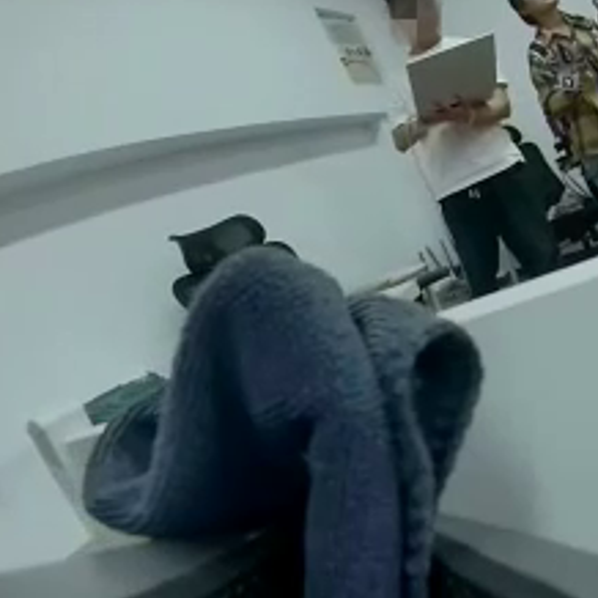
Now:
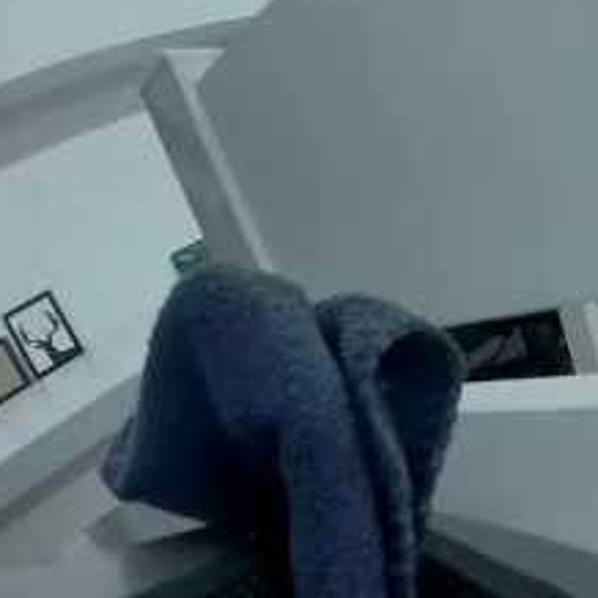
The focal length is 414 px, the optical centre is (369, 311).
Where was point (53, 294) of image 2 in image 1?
out of view
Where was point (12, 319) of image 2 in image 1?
out of view
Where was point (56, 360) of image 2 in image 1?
out of view
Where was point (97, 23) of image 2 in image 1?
out of view
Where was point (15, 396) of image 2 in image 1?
out of view
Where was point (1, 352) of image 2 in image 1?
out of view
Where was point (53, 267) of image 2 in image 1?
out of view
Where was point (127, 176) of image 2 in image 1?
[25, 301]
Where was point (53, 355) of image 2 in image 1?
out of view
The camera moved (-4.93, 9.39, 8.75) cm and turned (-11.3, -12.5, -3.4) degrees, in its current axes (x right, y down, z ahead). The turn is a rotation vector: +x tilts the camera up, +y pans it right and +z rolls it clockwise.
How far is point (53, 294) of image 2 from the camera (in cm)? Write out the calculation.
Same point in image 1: out of view, so can't triangulate
Depth ≈ 98.9 cm
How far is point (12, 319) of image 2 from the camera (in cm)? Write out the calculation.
Same point in image 1: out of view, so can't triangulate
Depth ≈ 92.8 cm
